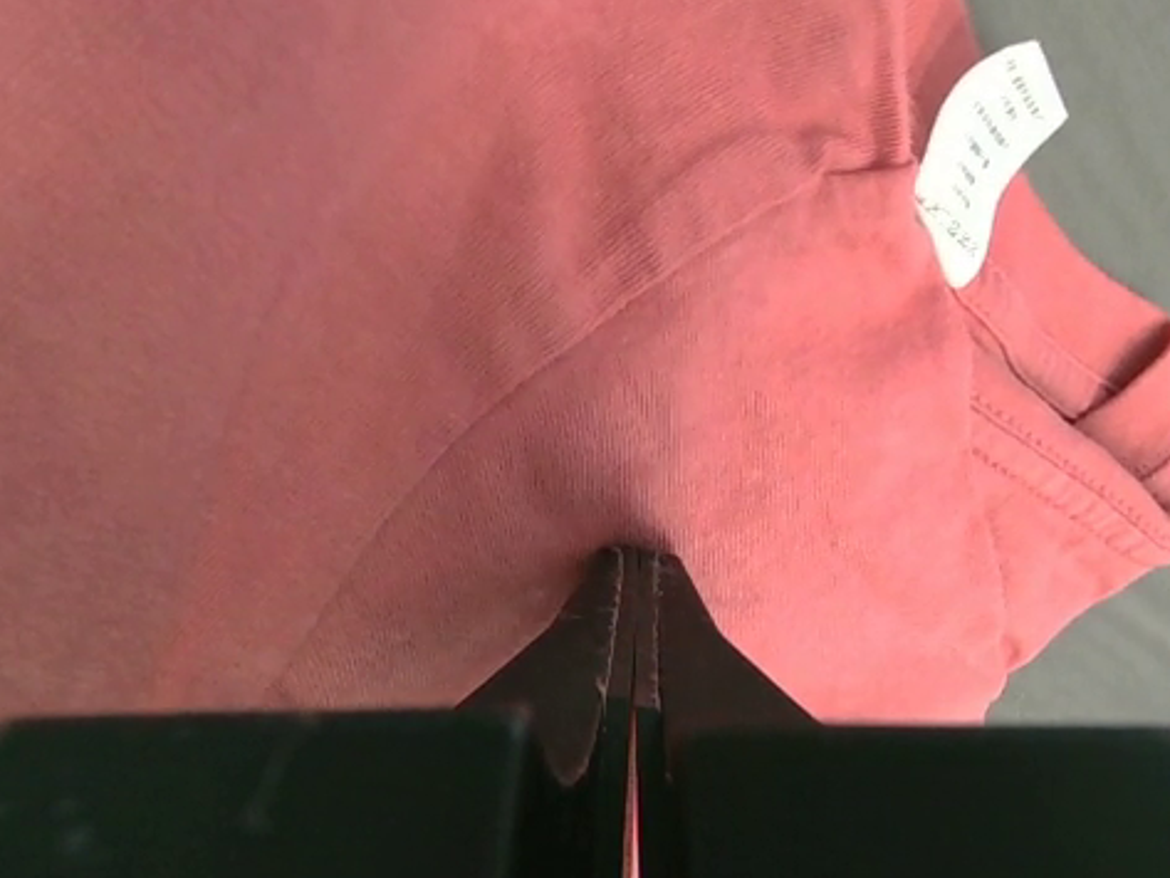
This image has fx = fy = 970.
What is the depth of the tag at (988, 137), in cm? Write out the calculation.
True size ≈ 3.7 cm
Edge pixels: (933, 236), (1041, 46)
Size in pixels = √((1041 − 933)² + (236 − 46)²) = 219 px
Distance = focal length × true size / size in pixels = 970 × 3.7 / 219 = 16.4 cm
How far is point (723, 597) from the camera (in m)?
0.15
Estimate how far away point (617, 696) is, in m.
0.09
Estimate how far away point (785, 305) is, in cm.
14.3
